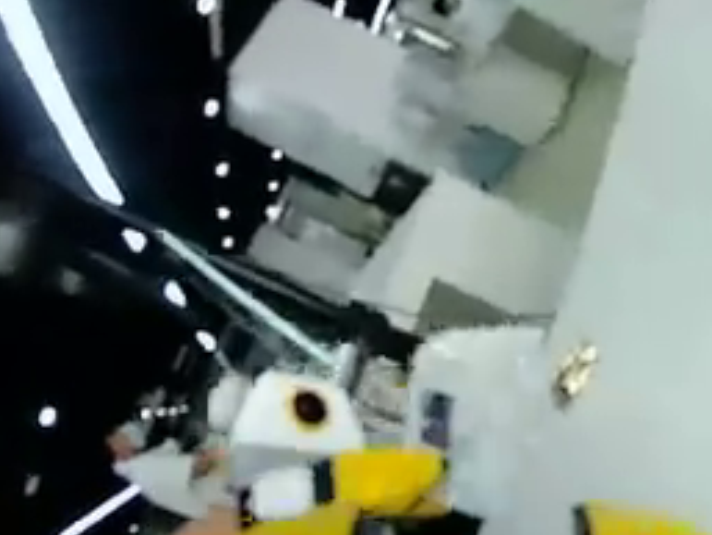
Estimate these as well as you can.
Query: need distance the surface at (500, 76) to the surface at (223, 1)
Measure in m.
Result: 2.23 meters.
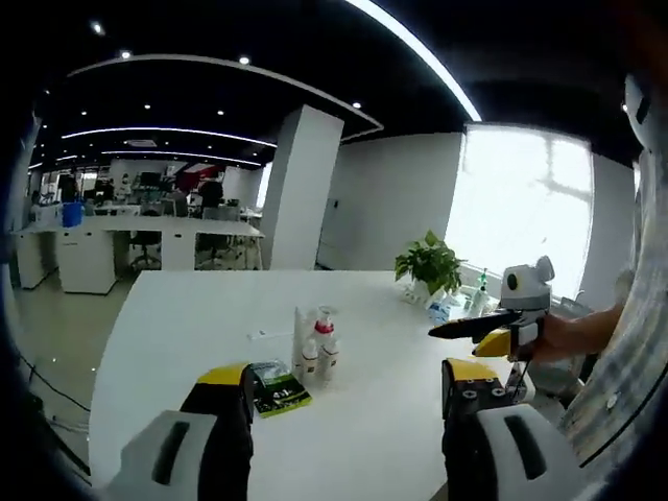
Query: need distance the surface at (380, 205) to the white table near (188, 313)
Measure in m.
Result: 2.87 meters.
